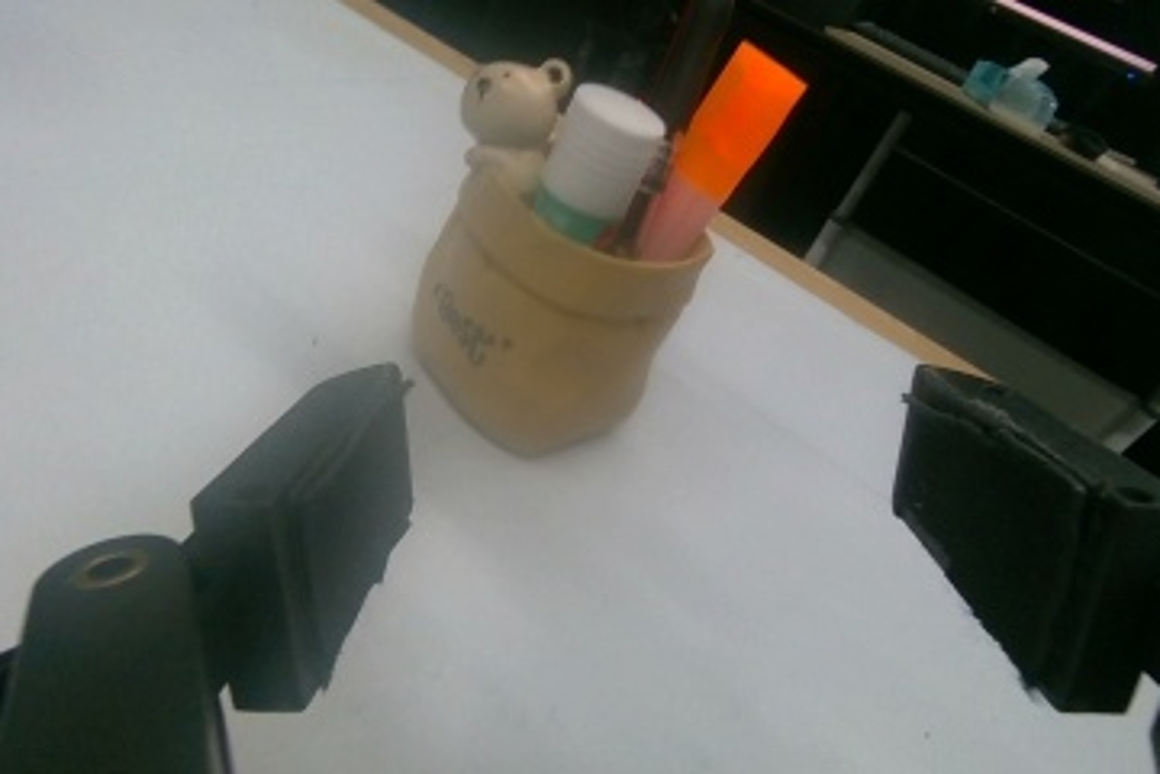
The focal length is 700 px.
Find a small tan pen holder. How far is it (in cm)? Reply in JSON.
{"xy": [546, 314], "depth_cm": 19.2}
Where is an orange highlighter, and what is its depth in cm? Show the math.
Pixel: (749, 104)
Edges: (678, 140), (740, 180)
Size in the image = √((740 − 678)² + (180 − 140)²) = 74 px
Actual size ≈ 2.2 cm
Depth = focal length × actual size ÷ size in the image = 700 × 2.2 ÷ 74 = 20.8 cm
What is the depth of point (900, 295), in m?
1.618
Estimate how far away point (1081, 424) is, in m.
1.491
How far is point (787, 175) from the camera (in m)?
1.632
